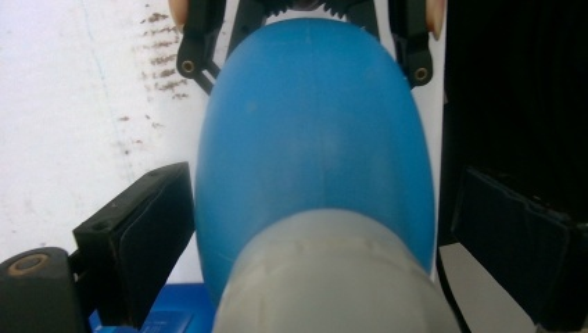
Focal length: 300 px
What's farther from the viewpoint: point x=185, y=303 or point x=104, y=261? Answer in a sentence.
Between point x=185, y=303 and point x=104, y=261, the object deeper in the scene is point x=185, y=303.
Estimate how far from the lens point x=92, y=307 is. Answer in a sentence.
Measured from the camera, point x=92, y=307 is 6.5 cm away.
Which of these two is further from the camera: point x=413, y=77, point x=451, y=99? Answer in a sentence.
As for point x=413, y=77 and point x=451, y=99, the farther away is point x=451, y=99.
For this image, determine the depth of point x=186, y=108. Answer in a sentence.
Point x=186, y=108 lies at roughly 27.3 cm from the camera.
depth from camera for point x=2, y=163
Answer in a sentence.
From the viewpoint of this photo, point x=2, y=163 is 29.6 cm away.
